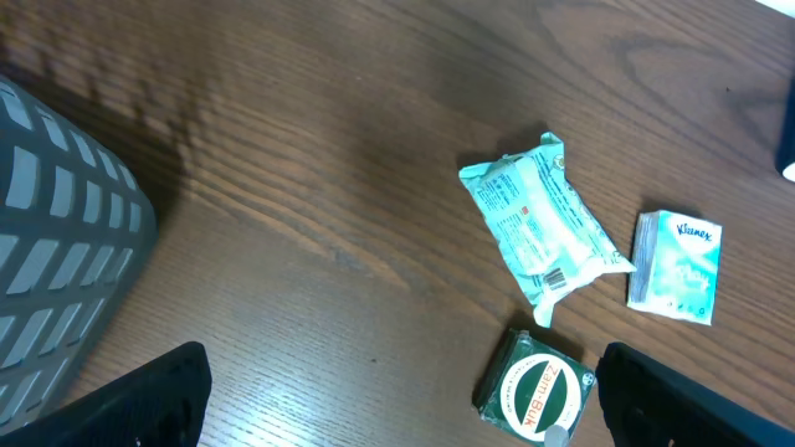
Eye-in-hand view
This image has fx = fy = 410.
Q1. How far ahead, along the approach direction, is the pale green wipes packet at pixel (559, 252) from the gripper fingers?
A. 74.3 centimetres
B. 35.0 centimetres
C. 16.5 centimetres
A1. C

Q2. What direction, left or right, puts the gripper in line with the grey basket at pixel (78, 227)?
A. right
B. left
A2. B

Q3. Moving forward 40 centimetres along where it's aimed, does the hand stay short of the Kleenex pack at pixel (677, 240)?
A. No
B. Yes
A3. A

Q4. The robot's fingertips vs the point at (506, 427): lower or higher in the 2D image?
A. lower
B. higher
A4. B

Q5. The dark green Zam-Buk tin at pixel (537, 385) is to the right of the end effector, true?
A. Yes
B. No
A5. A

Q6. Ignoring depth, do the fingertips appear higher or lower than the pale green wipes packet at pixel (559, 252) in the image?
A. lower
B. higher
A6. A

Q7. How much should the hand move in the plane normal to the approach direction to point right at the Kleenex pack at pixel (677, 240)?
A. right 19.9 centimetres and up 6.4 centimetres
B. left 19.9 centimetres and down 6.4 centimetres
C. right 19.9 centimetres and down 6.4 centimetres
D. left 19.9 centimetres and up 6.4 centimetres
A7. C

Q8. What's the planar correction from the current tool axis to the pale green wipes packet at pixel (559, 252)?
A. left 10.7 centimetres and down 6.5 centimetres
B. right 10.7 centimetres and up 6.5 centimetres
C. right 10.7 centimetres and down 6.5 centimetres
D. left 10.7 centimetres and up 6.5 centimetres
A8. C

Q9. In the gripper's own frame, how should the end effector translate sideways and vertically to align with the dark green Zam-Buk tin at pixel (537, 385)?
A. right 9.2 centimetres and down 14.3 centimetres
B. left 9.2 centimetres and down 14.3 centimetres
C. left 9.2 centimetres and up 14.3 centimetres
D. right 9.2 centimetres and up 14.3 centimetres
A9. A

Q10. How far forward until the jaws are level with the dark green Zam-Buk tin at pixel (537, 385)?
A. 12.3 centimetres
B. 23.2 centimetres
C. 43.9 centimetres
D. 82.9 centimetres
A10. A

